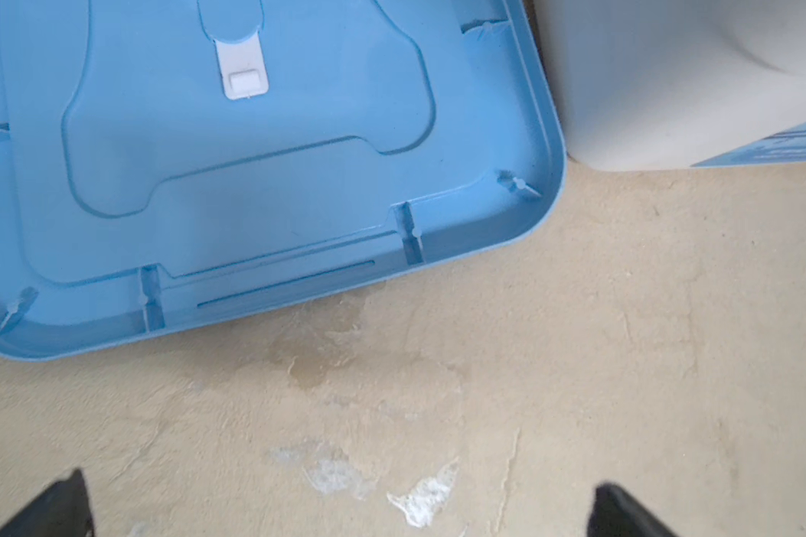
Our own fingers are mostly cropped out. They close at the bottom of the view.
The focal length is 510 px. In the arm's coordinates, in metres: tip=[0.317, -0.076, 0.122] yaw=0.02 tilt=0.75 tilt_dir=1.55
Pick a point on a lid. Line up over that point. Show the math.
Lid: at (236, 56)
Going straight down, the gripper lands at: (319, 447)
Offset right in the image ~ -0.036 m
Offset up in the image ~ 0.150 m
Image right, in the arm's axes = (cos(yaw), sin(yaw)) = (cos(0.02), sin(0.02)) = (1.000, 0.020)
Image up, in the arm's axes = (-sin(yaw), cos(yaw)) = (-0.020, 1.000)
Move = offset right * image right + offset up * image up = -0.036 * (1.000, 0.020) + 0.150 * (-0.020, 1.000) = (-0.039, 0.149) m
New position = tip + move = (0.317, -0.076) + (-0.039, 0.149) = (0.278, 0.073) m
Length of the move = sqrt((-0.039)**2 + 0.149**2) = 0.154 m
Already lined up (within 0.02 m)? 0.154 >= 0.02, so no
